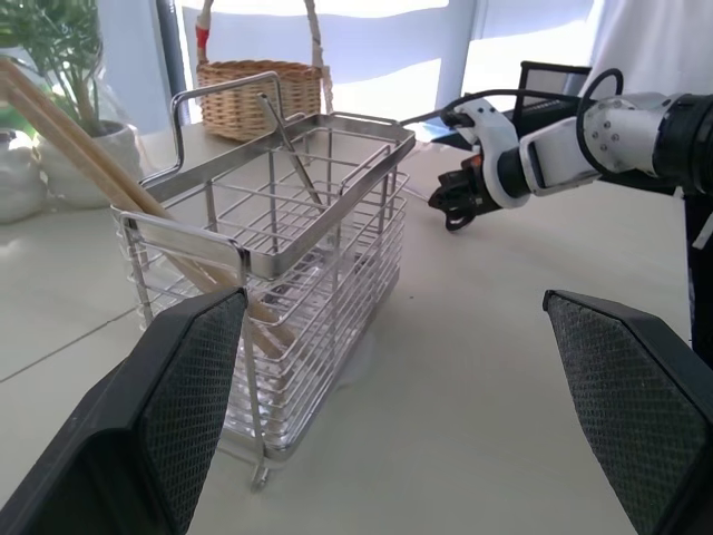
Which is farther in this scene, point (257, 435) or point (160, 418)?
point (257, 435)

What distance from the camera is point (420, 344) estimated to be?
0.329 metres

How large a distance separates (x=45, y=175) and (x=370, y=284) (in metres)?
0.387

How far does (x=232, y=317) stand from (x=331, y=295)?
15.1 centimetres

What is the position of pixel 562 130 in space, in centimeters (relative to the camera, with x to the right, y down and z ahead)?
(16.9, -11.4, 35.8)

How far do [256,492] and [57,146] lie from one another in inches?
7.25

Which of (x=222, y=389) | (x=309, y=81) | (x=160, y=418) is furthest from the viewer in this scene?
(x=309, y=81)

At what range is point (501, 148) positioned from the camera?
414mm

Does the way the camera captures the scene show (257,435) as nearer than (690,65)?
Yes

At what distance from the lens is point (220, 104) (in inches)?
26.92

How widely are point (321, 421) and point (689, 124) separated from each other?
0.302m

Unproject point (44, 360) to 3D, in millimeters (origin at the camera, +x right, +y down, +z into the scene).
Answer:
(-211, 61, 295)

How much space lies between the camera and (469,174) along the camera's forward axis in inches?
17.12

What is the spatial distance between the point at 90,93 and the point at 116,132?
4.7cm

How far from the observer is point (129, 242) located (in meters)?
0.183

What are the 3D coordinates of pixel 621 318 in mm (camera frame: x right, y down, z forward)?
(46, 8, 75)

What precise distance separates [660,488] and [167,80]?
113.8 cm

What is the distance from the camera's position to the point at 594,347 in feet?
0.270

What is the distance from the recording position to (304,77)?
2.242ft

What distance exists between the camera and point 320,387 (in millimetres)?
259

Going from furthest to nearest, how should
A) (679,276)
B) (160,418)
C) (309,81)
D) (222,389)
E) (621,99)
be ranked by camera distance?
(309,81)
(679,276)
(621,99)
(222,389)
(160,418)

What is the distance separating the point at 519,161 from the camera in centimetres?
39.5

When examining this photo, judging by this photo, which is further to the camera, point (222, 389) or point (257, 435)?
point (257, 435)
